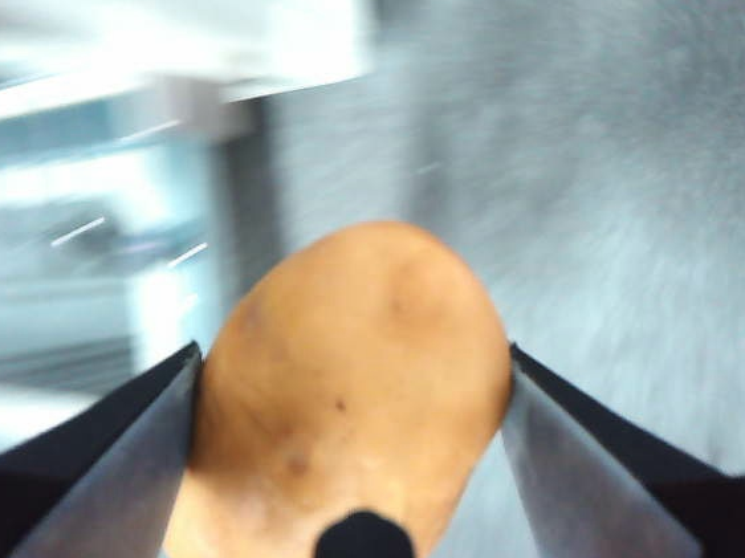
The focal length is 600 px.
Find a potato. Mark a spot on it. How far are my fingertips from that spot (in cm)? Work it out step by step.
Where the fingertips would meet: pixel (356, 355), depth ≈ 13.4 cm
Potato: pixel (355, 375), depth ≈ 9.4 cm
Ahead = object depth - fingertip depth = 9.4 - 13.4 = -4.0 cm
Right of the fingertips ≈ 0.0 cm
Down from the fingertips ≈ -0.5 cm
Straight-line distance = sqrt(ahead^2 + right^2 + down^2) = sqrt((-4.0)^2 + 0.0^2 + (-0.5)^2) = 4.0 cm
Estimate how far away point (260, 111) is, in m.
0.239
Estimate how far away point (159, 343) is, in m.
0.281
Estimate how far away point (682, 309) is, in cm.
18.3
